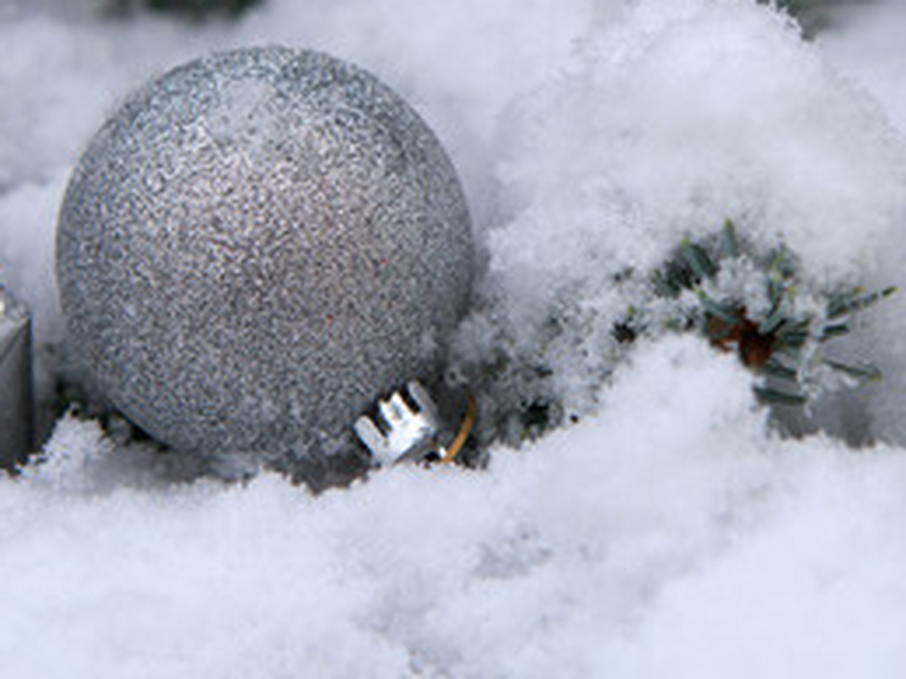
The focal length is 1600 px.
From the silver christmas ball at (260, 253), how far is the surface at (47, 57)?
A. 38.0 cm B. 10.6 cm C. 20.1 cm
B.
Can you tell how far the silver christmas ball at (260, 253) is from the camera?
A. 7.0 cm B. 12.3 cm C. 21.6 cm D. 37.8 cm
C.
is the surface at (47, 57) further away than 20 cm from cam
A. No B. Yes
B.
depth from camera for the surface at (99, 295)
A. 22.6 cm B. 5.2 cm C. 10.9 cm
A.
